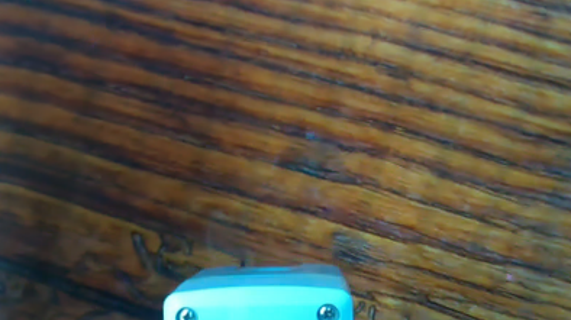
Estimate how far from the lens the surface at (103, 146) is.
44 centimeters.

what depth is the surface at (118, 268) at
45 centimeters.

For the log: distance between the surface at (103, 146) and the surface at (180, 180)?
6 centimeters.

Tell me the distance between the camera and the surface at (534, 180).
44 centimeters.

